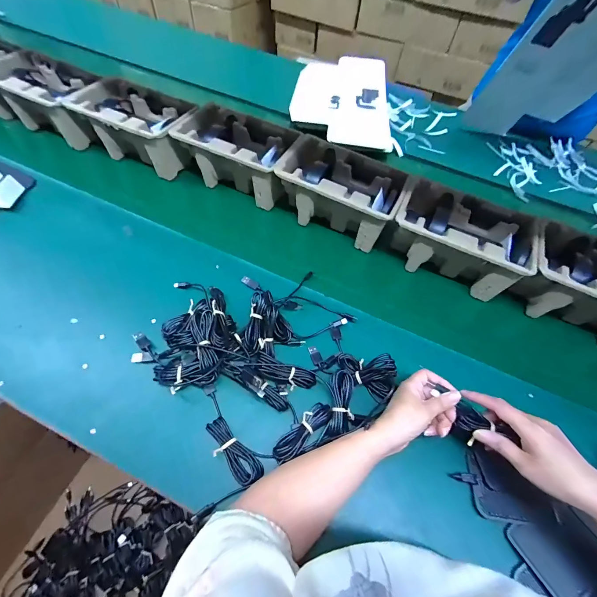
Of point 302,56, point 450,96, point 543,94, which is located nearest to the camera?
point 543,94

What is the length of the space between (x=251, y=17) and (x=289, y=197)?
1817 mm

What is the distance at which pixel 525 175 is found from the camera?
73.2 centimetres

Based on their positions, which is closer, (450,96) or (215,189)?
(215,189)

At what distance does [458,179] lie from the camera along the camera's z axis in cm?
78.6

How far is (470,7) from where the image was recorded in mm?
1312

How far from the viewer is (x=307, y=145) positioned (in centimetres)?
57.7

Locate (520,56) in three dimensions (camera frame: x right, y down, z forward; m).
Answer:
(0.511, -0.556, 0.683)

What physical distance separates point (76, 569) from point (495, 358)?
1.00m

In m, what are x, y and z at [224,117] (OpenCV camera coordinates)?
(-0.154, -0.379, 0.628)

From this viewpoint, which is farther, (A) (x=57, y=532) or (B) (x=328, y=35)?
(B) (x=328, y=35)

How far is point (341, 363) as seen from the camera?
1.464 ft

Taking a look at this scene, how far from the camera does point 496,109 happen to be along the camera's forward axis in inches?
30.88

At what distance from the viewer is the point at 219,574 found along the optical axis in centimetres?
21.8

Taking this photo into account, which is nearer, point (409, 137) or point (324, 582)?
point (324, 582)

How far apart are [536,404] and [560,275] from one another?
7.75 inches

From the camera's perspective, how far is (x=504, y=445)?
0.34 metres

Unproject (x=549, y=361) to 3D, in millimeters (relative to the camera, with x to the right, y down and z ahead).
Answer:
(479, 119, 571)

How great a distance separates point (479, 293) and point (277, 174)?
16.48 inches

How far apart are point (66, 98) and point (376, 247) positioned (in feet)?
2.28

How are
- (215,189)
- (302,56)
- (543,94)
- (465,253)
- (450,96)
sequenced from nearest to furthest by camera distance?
(465,253)
(215,189)
(543,94)
(450,96)
(302,56)

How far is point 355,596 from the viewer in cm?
19.4

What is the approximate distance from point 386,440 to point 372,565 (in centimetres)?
15.1
